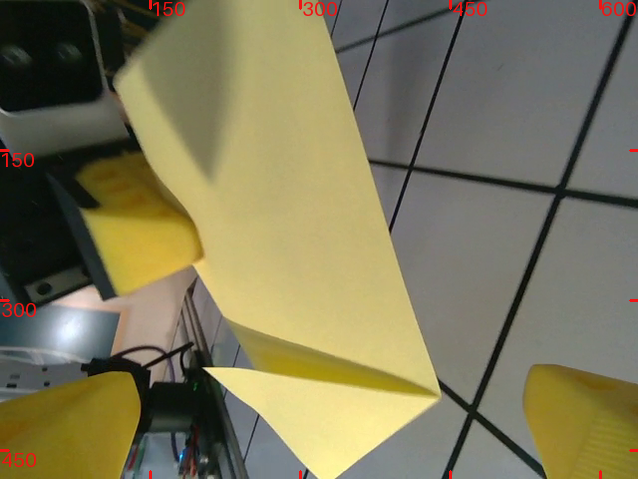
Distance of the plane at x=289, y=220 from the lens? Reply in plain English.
Depth: 96 millimetres.
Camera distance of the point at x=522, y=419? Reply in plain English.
Looks like 152 millimetres.
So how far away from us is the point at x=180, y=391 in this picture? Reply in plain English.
The camera is 498 millimetres from the point at x=180, y=391.
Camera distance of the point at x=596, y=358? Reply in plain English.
It's about 134 millimetres away.
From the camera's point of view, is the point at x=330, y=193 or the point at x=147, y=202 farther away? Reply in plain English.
The point at x=147, y=202, by depth.
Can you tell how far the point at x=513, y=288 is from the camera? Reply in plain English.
It's about 167 millimetres away.
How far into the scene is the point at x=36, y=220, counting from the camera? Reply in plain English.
I'd say 166 millimetres.
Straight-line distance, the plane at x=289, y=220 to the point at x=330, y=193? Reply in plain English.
That's roughly 17 millimetres.
